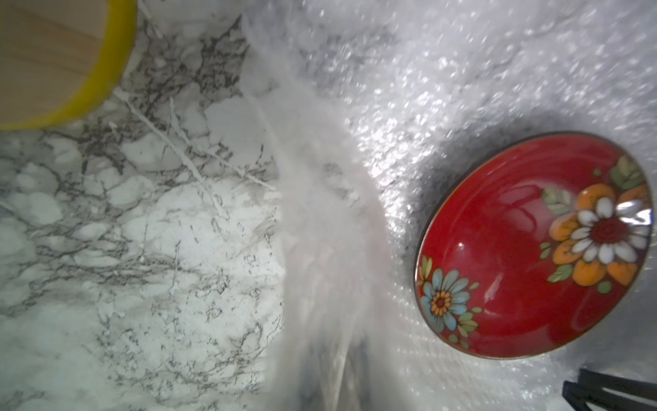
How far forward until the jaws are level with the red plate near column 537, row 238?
Approximately 7.4 cm.
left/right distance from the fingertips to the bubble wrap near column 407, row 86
It comes to 4.4 cm right.
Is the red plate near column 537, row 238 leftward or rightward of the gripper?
Right, I think.
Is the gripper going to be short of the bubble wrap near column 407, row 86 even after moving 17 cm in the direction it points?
no
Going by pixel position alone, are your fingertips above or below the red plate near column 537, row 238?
In the photo, the fingertips are below the red plate near column 537, row 238.
